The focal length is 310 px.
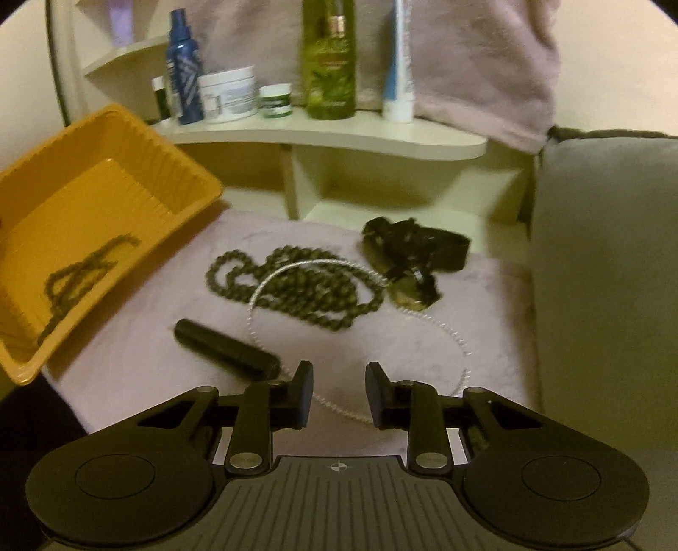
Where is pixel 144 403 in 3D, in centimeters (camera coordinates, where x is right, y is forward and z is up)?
(-12.0, 16.3, -7.2)

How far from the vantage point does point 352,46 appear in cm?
21.1

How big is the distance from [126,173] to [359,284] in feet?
1.010

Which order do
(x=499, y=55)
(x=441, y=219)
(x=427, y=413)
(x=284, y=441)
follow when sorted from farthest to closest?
(x=441, y=219) > (x=499, y=55) > (x=284, y=441) > (x=427, y=413)

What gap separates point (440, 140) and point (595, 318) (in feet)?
0.557

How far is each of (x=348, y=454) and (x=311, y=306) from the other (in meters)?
0.104

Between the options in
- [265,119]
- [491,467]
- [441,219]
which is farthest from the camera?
[441,219]

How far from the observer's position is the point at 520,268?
0.241 meters

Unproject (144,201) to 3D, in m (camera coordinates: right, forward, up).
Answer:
(-0.216, 0.299, 0.099)

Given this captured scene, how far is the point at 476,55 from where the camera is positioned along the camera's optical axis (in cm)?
19.3

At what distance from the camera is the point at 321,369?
0.183 meters

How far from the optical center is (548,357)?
0.159 meters

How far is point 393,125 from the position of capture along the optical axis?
241mm

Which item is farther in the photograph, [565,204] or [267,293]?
[267,293]

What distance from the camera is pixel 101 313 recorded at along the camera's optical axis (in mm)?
218

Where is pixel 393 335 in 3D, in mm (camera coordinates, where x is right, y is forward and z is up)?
(37, 199, -30)

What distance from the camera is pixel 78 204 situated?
0.258 m

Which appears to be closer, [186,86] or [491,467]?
[491,467]

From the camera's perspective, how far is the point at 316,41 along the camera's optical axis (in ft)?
0.676

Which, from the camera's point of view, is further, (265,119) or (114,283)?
(265,119)

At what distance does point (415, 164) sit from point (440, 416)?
291 mm

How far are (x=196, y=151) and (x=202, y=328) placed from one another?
28.4 centimetres
